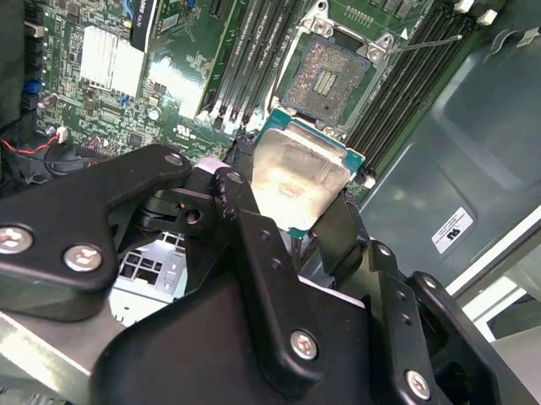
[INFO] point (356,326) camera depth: 0.083 m
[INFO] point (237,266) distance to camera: 0.080 m
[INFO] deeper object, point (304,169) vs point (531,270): point (531,270)
